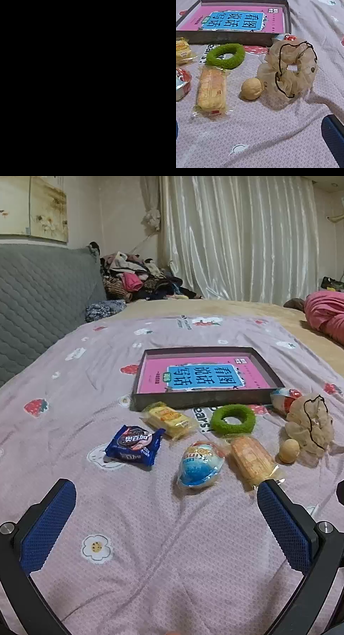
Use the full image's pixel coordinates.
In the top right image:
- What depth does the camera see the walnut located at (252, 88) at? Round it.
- 25 centimetres
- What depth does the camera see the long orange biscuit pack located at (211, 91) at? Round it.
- 24 centimetres
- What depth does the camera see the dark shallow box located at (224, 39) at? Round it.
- 40 centimetres
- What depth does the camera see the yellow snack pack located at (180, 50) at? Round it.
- 34 centimetres
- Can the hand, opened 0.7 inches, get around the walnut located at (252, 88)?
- No
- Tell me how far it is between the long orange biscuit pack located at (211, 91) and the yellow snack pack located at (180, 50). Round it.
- 15 centimetres
